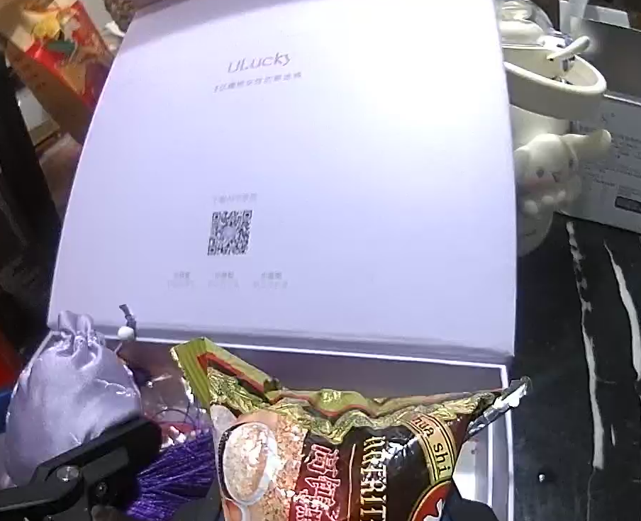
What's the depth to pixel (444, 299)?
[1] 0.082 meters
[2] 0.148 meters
2
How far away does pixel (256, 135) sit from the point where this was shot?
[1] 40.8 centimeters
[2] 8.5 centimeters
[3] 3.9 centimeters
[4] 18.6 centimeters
4
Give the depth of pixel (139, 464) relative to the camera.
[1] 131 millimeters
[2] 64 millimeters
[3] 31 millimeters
1
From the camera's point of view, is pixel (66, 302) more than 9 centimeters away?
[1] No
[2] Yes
2
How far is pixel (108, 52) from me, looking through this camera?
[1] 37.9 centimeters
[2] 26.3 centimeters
2
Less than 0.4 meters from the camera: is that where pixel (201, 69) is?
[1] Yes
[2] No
1
